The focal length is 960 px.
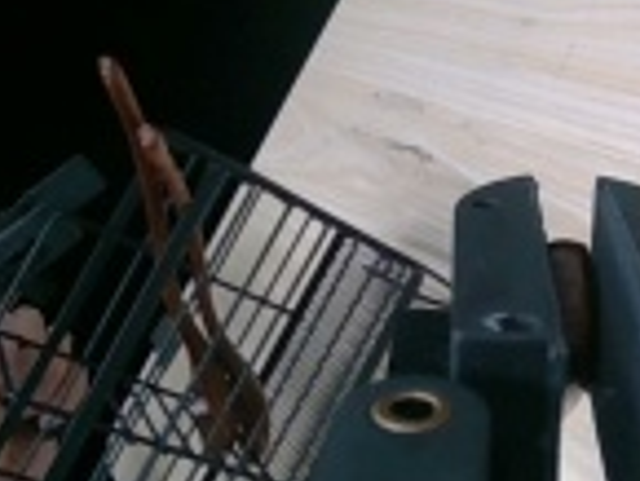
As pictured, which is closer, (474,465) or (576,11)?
(474,465)

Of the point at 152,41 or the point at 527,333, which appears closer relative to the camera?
the point at 527,333

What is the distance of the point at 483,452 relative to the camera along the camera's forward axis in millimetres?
67

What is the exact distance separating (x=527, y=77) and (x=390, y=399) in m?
0.39

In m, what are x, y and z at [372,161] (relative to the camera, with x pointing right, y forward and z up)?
(0.030, 0.530, 0.044)

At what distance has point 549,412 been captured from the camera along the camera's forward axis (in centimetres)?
7.7

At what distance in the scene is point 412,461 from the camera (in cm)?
6.6

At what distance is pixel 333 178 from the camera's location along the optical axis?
56.1 centimetres

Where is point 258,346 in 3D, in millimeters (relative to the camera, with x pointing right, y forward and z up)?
(-32, 554, -59)

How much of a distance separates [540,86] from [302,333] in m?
0.18

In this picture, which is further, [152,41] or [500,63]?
[152,41]

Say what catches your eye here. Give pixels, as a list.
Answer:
- brown handle (576,311)

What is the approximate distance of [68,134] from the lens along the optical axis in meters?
1.18

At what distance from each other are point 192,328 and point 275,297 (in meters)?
0.17

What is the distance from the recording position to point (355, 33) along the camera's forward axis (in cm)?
62.3

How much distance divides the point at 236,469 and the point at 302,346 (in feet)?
0.32

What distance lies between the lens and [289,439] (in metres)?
0.49

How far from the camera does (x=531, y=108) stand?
42.9 cm
